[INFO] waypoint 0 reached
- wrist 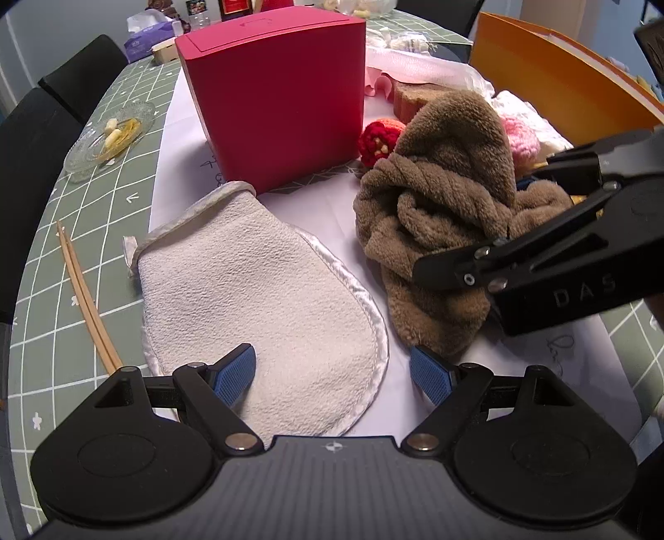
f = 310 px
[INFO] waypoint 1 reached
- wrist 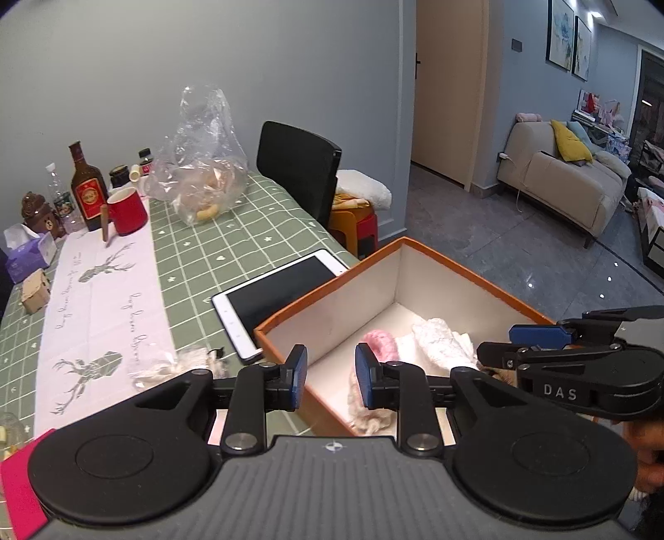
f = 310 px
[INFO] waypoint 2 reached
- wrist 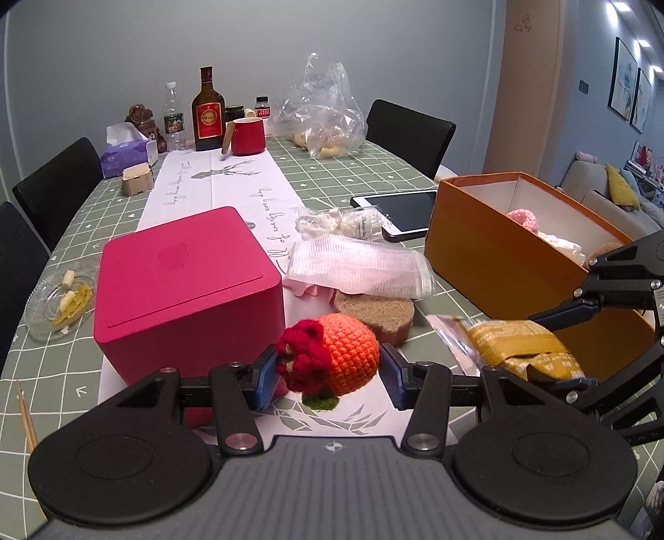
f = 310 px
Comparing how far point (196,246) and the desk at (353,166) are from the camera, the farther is the desk at (353,166).
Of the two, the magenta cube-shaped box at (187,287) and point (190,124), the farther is point (190,124).
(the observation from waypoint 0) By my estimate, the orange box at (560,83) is 21.9 centimeters from the camera.
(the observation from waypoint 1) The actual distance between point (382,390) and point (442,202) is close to 231.0 centimeters.
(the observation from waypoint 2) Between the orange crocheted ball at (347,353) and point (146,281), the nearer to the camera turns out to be the orange crocheted ball at (347,353).
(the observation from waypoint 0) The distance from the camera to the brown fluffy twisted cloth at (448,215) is 15.0 centimeters.
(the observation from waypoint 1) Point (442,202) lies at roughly 218.3 centimeters from the camera.
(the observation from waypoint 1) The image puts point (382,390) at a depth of 10.0 centimeters.
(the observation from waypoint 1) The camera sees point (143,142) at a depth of 77.0 centimeters.
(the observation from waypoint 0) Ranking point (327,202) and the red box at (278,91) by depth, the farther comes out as point (327,202).
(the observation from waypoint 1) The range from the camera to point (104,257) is 57.1 centimeters.
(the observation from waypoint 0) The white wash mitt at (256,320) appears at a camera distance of 16.9 centimeters.
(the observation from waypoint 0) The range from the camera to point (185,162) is 26.2 centimeters.
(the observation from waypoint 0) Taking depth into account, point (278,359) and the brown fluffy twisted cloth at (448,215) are 11.5 centimeters apart.
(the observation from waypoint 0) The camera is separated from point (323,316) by 17.1 centimeters.
